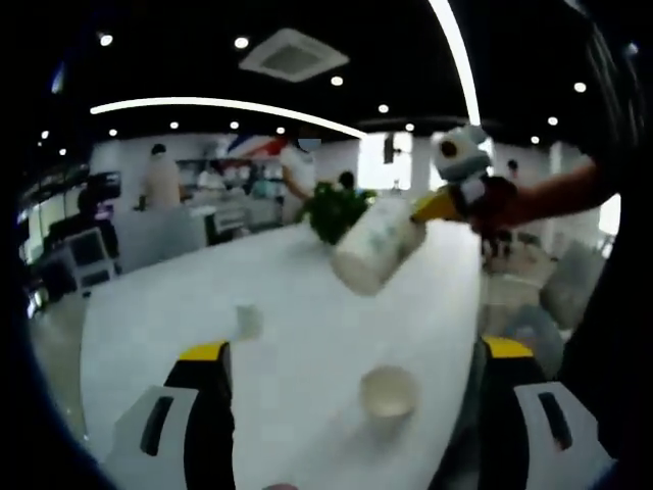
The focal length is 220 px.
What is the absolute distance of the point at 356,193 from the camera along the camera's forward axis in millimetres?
868

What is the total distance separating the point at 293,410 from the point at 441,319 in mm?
399

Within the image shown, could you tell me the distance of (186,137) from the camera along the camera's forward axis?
11.156 feet

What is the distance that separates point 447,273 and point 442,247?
35.5cm

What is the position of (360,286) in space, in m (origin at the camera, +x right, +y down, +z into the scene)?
(0.010, 0.030, 0.186)

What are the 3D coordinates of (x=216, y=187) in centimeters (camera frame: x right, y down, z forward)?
(-296.4, -143.1, 408.4)

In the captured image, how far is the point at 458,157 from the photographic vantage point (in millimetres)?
238

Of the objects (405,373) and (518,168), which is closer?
(405,373)

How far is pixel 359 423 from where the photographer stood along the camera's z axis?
0.24 metres

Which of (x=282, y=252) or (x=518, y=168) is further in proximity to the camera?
(x=518, y=168)

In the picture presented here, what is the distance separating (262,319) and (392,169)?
5700 mm

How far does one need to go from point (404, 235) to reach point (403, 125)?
5.87m

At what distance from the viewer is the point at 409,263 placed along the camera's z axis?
84.1cm

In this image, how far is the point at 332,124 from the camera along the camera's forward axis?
458.3 cm

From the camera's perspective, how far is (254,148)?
4942 mm

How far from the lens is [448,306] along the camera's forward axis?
539 millimetres

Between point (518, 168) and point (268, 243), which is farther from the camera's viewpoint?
point (518, 168)

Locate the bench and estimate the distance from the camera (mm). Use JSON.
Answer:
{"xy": [307, 297], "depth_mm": 586}
